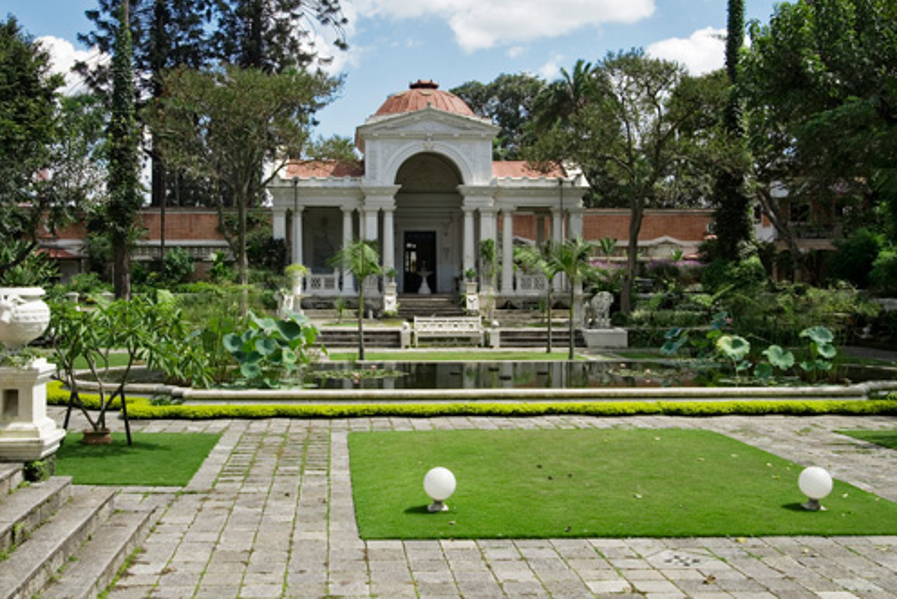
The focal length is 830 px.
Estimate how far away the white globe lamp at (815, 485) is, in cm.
718.8
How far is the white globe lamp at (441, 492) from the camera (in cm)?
699.2
